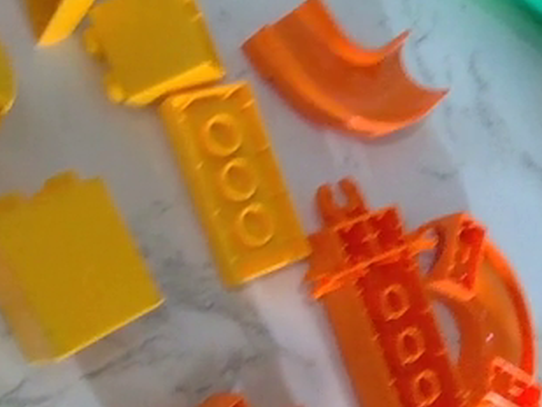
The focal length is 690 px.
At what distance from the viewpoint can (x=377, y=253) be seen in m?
0.238

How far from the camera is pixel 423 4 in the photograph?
0.317 m

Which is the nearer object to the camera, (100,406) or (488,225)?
(100,406)

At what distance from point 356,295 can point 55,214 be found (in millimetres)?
103

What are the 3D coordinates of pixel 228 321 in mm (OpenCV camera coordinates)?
(-14, 39, 228)

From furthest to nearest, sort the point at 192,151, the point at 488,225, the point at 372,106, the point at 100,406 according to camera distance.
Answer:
the point at 488,225, the point at 372,106, the point at 192,151, the point at 100,406

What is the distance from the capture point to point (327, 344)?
246 mm

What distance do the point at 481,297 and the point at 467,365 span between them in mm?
28

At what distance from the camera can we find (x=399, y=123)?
0.877ft

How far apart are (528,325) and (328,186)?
11.2cm

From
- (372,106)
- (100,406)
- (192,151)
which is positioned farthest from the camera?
(372,106)

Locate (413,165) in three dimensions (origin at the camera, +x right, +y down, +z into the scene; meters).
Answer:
(0.060, -0.016, 0.290)

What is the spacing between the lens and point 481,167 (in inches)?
12.28

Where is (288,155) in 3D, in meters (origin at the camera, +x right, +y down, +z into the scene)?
(0.007, -0.018, 0.256)

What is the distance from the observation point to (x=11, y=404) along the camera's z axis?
0.618 ft

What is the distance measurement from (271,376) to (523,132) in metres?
0.186

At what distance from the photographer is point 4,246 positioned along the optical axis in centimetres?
16.7

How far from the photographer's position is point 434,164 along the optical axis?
296 millimetres

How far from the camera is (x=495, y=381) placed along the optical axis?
26.6 centimetres

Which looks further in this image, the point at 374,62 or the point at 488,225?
the point at 488,225

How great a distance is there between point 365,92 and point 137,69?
94 millimetres

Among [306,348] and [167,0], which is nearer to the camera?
[167,0]
